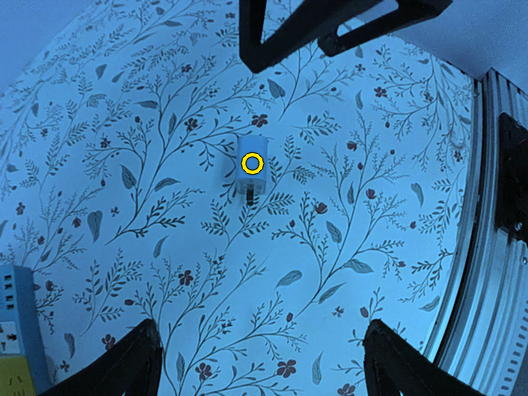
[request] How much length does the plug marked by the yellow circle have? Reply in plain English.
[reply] Taking its longest dimension, the plug marked by the yellow circle measures about 65 millimetres.
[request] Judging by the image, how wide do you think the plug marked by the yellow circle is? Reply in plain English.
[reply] The true width of the plug marked by the yellow circle is 26 millimetres.
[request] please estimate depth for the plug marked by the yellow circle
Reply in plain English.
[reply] Along the camera's viewing axis, the plug marked by the yellow circle is 237 millimetres out.
